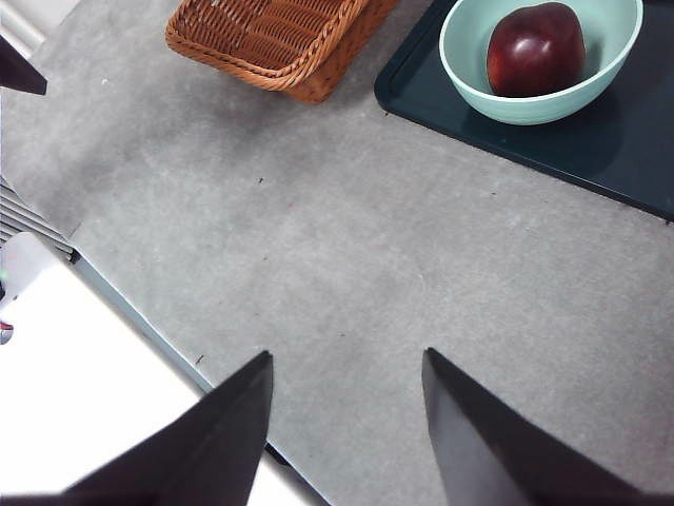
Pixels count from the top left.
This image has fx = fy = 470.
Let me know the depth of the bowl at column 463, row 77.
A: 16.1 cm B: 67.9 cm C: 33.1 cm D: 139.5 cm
C
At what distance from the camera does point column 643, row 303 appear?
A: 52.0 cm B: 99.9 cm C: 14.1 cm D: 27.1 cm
D
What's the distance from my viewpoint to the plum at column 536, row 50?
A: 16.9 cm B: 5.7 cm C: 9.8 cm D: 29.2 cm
D
